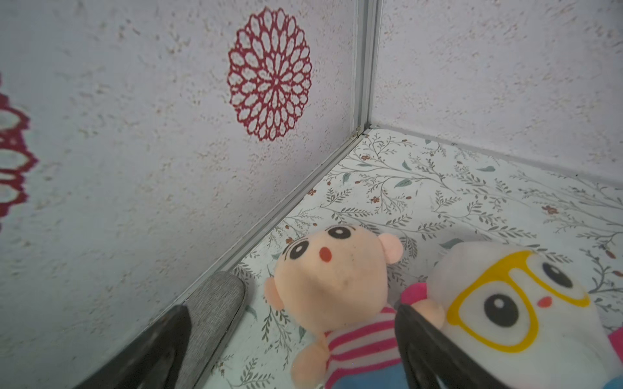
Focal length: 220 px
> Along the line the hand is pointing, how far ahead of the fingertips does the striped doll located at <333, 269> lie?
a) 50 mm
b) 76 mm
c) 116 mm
b
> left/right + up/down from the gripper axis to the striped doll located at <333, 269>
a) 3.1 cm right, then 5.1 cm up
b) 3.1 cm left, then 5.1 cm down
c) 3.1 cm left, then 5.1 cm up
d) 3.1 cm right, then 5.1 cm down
d
